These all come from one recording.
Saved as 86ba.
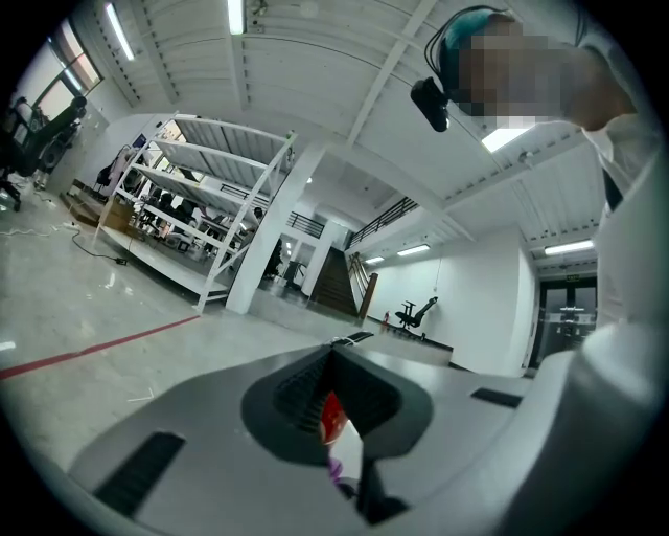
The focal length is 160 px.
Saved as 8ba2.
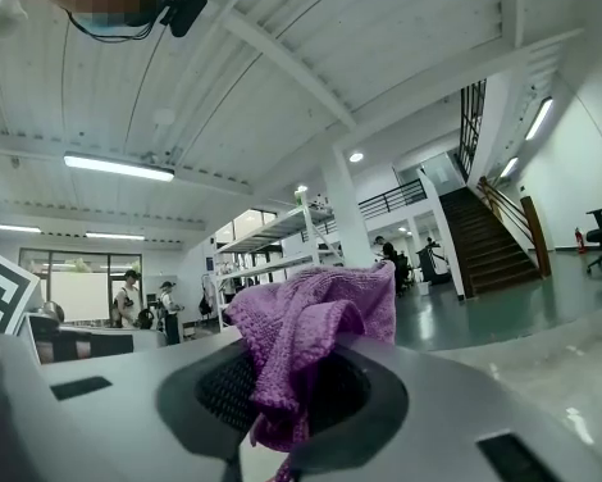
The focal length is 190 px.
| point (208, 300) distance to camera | 16.6 ft |
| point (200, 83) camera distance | 4.0 ft |
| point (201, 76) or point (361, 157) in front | point (201, 76) |
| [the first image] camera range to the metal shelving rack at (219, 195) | 3.8 ft |
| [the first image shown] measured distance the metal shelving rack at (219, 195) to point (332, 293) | 11.7 ft |
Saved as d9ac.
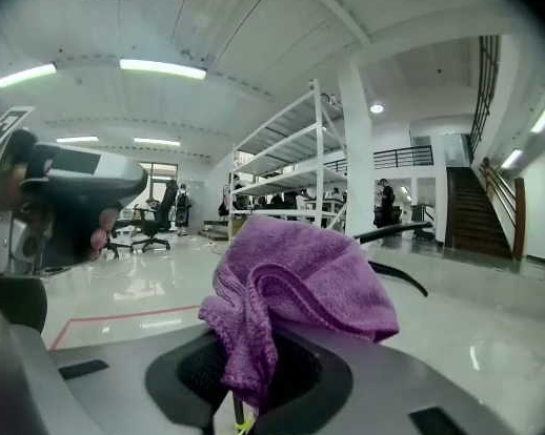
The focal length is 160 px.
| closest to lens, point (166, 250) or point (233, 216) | point (166, 250) |
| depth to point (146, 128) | 9.9 ft |
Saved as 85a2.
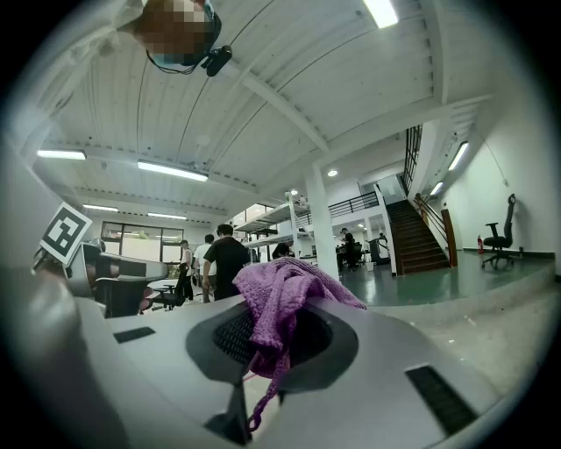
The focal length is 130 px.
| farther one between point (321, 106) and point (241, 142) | point (241, 142) |
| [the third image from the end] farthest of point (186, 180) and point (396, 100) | point (186, 180) |
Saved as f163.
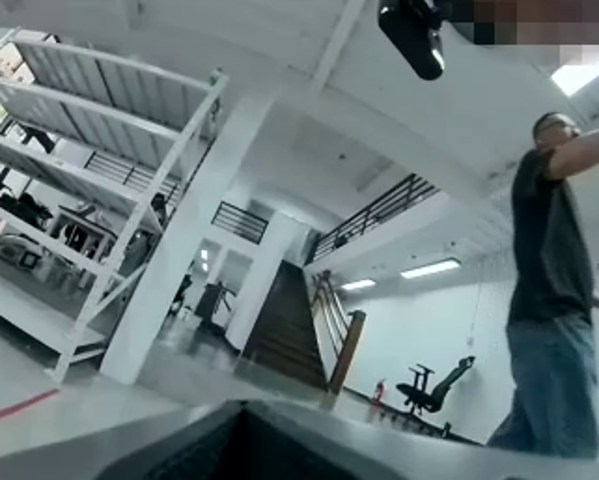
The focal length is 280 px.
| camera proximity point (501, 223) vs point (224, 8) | point (224, 8) |
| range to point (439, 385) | 10.1 ft |
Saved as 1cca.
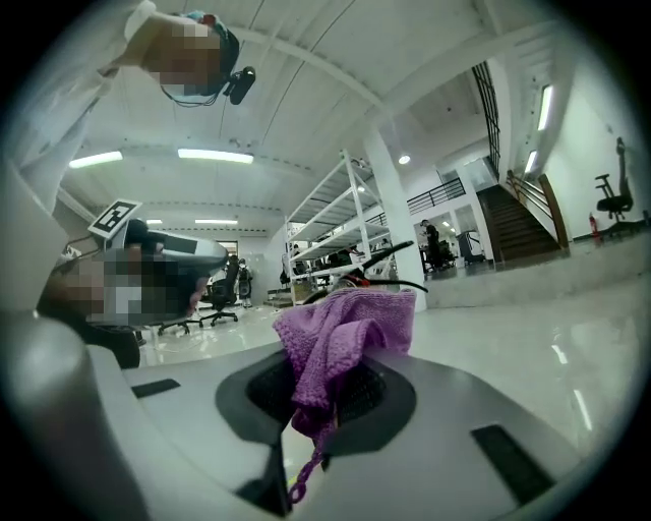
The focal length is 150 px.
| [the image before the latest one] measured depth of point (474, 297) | 12.6 ft |
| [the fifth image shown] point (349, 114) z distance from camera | 8.1 ft |
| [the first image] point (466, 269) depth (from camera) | 9.4 ft |
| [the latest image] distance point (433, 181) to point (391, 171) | 20.1 ft |
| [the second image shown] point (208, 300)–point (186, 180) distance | 13.0 ft |
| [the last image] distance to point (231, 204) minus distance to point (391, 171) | 6.6 ft |
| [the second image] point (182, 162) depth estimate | 6.9 ft |
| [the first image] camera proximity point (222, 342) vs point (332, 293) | point (222, 342) |
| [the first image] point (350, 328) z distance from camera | 6.3 ft |
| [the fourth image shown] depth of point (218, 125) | 4.8 ft |
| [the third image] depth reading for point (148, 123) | 9.9 ft |
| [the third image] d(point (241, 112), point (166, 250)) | 10.4 ft |
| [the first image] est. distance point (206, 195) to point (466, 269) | 15.0 ft |
